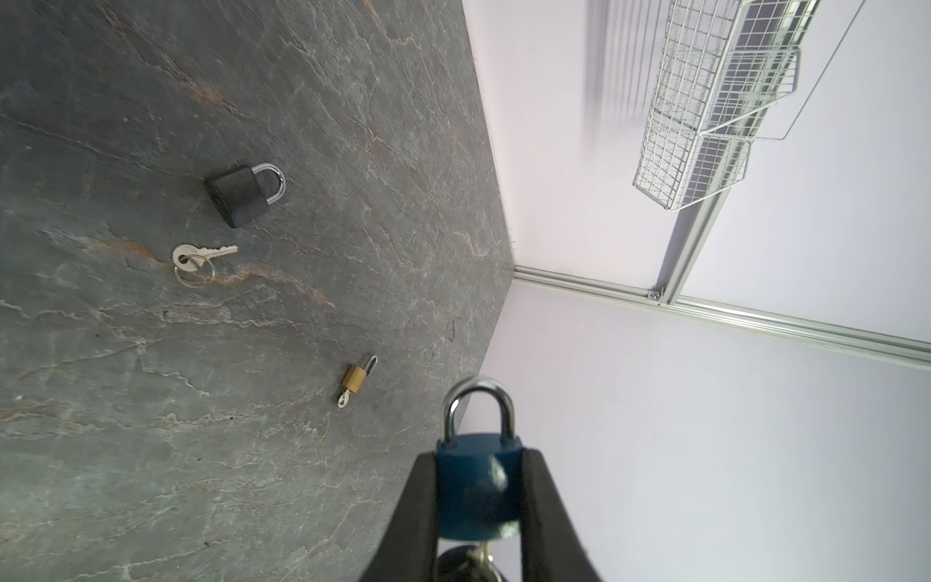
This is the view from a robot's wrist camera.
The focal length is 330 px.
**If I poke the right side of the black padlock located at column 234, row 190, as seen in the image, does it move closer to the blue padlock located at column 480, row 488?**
no

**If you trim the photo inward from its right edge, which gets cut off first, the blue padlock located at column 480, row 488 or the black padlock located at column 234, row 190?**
the blue padlock

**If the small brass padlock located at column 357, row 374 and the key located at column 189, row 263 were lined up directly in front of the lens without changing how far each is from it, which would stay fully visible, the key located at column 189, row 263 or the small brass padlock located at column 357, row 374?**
the key

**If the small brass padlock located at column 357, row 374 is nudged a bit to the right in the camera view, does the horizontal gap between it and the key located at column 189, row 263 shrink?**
no

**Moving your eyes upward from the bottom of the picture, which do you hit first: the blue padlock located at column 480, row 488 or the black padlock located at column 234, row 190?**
the blue padlock

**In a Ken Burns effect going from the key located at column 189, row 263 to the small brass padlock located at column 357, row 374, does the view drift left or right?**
right

